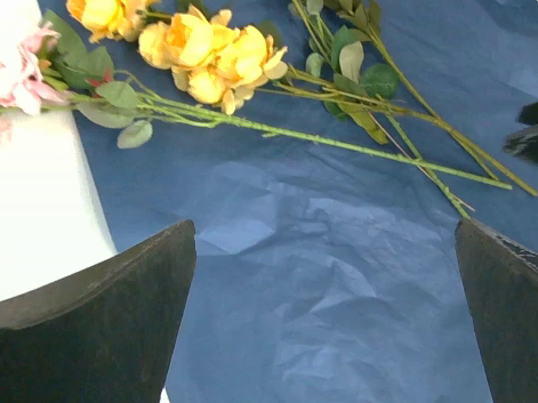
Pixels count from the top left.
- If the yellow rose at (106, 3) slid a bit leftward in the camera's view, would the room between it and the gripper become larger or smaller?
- Larger.
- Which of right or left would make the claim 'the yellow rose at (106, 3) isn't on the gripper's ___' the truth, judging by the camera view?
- Right.
